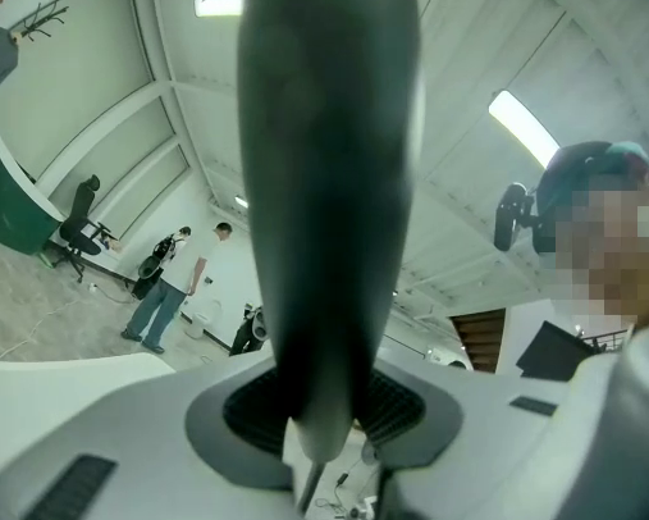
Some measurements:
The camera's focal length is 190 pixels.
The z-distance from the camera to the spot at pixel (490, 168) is 1.28 meters.
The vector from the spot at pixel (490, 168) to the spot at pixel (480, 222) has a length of 0.67 meters.
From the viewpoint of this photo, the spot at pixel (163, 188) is 2.96 meters away.
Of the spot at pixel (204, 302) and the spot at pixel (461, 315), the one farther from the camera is the spot at pixel (204, 302).
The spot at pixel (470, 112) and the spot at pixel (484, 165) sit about 0.50 meters from each other.
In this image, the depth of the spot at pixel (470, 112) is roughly 1.02 meters.
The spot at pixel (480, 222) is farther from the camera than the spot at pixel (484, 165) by 0.46 meters.
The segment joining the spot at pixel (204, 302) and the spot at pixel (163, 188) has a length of 2.56 meters.
